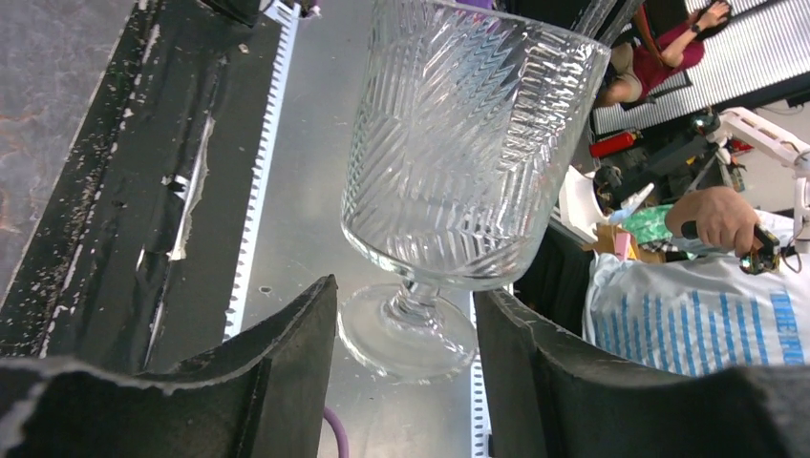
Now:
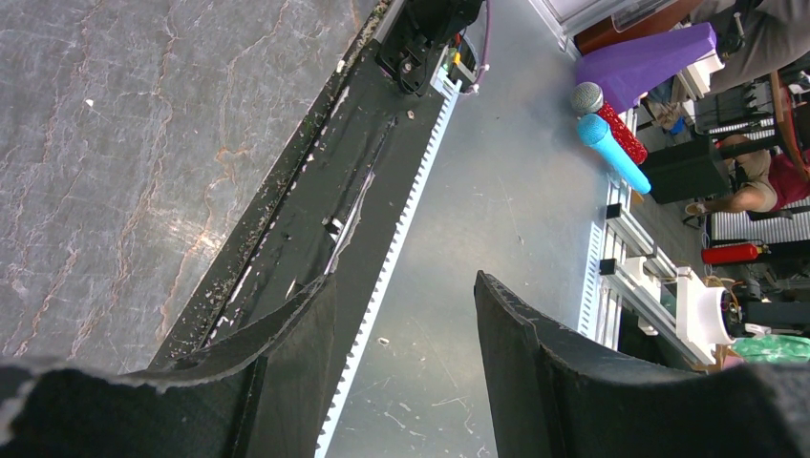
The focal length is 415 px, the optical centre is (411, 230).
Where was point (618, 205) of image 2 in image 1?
hidden
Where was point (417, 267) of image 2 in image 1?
[288, 209]
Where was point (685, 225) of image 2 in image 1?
hidden
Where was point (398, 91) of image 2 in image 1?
[224, 23]
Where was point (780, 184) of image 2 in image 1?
[643, 73]
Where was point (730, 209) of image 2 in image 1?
[606, 103]
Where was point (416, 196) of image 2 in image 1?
[271, 136]
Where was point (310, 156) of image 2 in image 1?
[128, 112]
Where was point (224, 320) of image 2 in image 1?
[62, 309]
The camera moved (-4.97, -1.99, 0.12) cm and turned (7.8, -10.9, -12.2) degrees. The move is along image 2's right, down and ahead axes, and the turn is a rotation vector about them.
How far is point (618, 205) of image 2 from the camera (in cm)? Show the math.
In image 1: hidden, so can't triangulate
Depth by eye ≈ 72.8 cm
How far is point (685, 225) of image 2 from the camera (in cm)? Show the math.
In image 1: hidden, so can't triangulate
Depth by eye ≈ 348.5 cm
